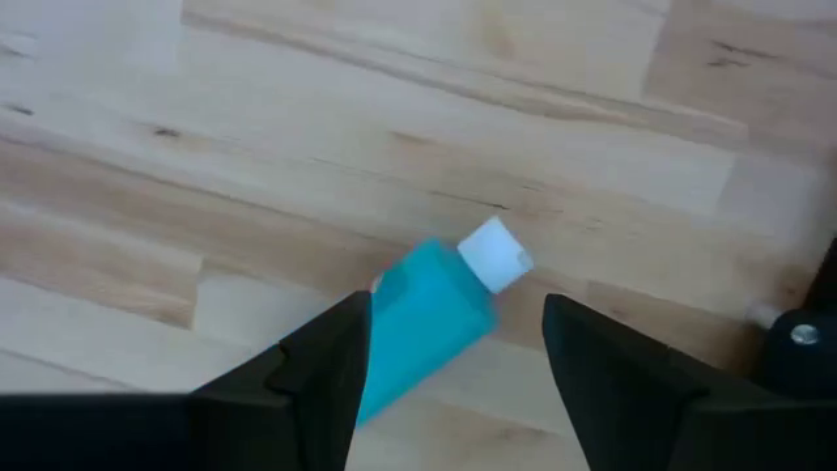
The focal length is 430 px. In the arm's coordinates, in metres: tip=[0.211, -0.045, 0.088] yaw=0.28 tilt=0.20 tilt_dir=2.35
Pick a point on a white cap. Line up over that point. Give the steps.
White cap: pixel (495, 255)
Spot straight below the gripper: (461, 235)
Error right in the picture ~ 0.017 m
Error up in the picture ~ -0.009 m
Picture right, in the arm's axes = (cos(yaw), sin(yaw)) = (cos(0.28), sin(0.28)) = (0.961, 0.276)
Picture up, in the arm's axes = (-sin(yaw), cos(yaw)) = (-0.276, 0.961)
Move = error right * picture right + error up * picture up = 0.017 * (0.961, 0.276) + (-0.009) * (-0.276, 0.961) = (0.019, -0.004) m
Target = tip + move = (0.211, -0.045) + (0.019, -0.004) = (0.230, -0.049) m
Distance to move = sqrt(0.019**2 + (-0.004)**2) = 0.019 m
Lined up before the move (within 0.02 m)? 0.019 < 0.02, so yes
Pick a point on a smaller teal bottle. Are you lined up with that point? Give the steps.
Smaller teal bottle: pixel (434, 314)
Spot straight below the gripper: (461, 235)
Error right in the picture ~ -0.010 m
Error up in the picture ~ -0.029 m
Picture right, in the arm's axes = (cos(yaw), sin(yaw)) = (cos(0.28), sin(0.28)) = (0.961, 0.276)
Picture up, in the arm's axes = (-sin(yaw), cos(yaw)) = (-0.276, 0.961)
Move = error right * picture right + error up * picture up = -0.010 * (0.961, 0.276) + (-0.029) * (-0.276, 0.961) = (-0.002, -0.031) m
Target = tip + move = (0.211, -0.045) + (-0.002, -0.031) = (0.209, -0.076) m
Distance to move = sqrt((-0.002)**2 + (-0.031)**2) = 0.031 m
Lined up (within 0.02 m)? 0.031 >= 0.02, so no
